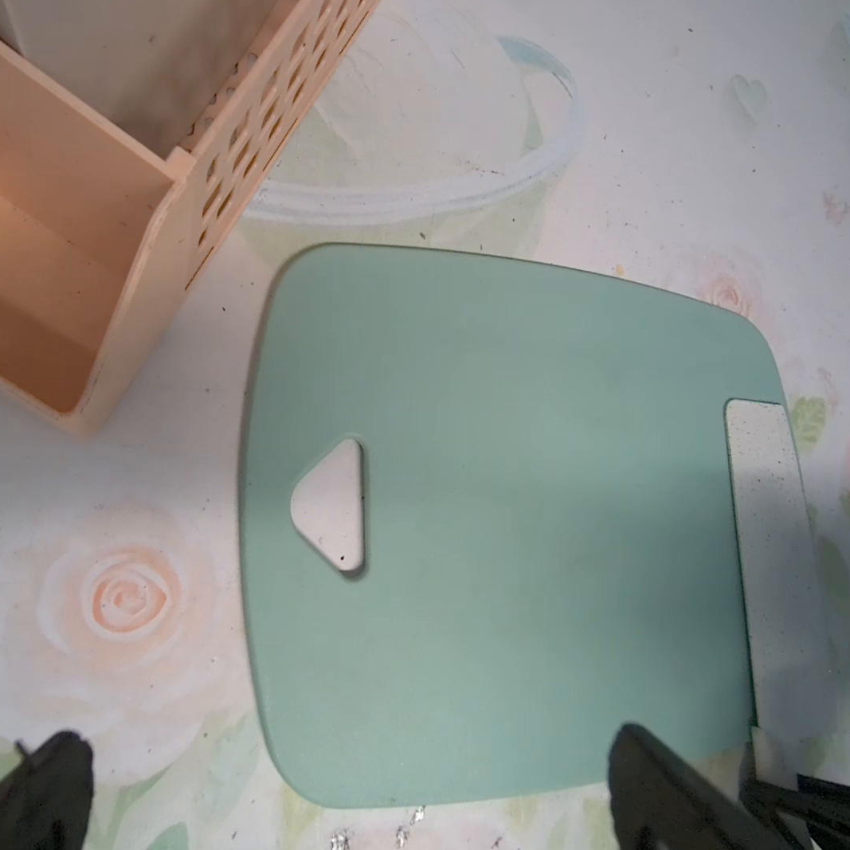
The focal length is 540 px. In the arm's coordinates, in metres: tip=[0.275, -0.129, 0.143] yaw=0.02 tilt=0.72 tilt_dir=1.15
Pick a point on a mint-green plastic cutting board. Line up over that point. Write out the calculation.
Mint-green plastic cutting board: at (537, 616)
Where the gripper would land: (239, 603)
Error right in the picture ≈ 0.144 m
Error up in the picture ≈ -0.013 m
Picture right, in the arm's axes = (cos(yaw), sin(yaw)) = (cos(0.02), sin(0.02)) = (1.000, 0.020)
Picture up, in the arm's axes = (-sin(yaw), cos(yaw)) = (-0.020, 1.000)
Move = error right · picture right + error up · picture up = 0.144 · (1.000, 0.020) + (-0.013) · (-0.020, 1.000) = (0.144, -0.010) m
New position = tip + move = (0.275, -0.129) + (0.144, -0.010) = (0.419, -0.139) m
Distance to move = √(0.144² + (-0.010)²) = 0.144 m
Lined up to begin with (within 0.02 m)? 0.144 ≥ 0.02, so no
